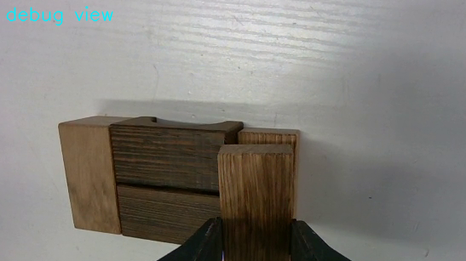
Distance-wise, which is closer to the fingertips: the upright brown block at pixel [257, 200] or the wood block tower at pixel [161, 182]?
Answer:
the upright brown block
